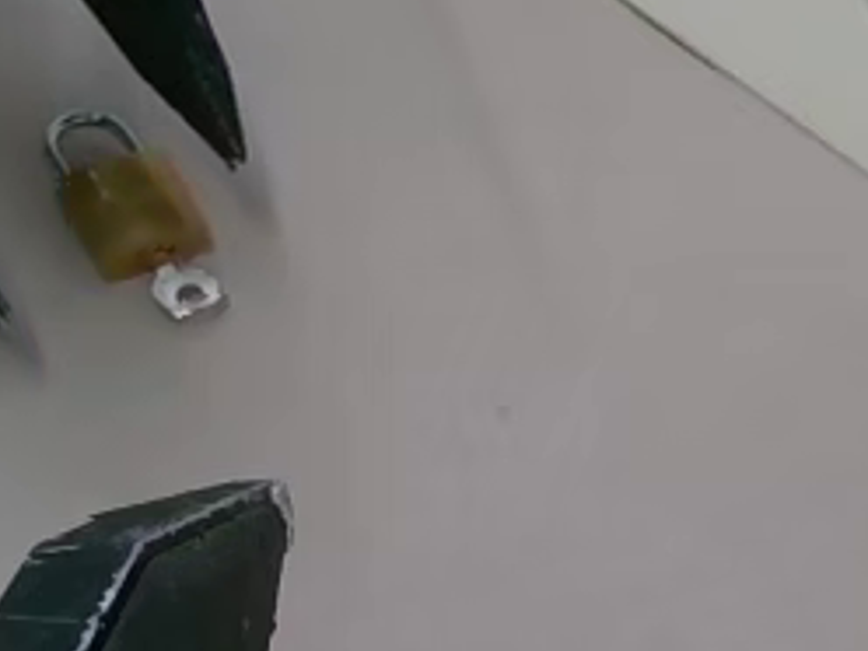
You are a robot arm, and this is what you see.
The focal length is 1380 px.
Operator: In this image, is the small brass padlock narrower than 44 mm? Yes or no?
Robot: Yes.
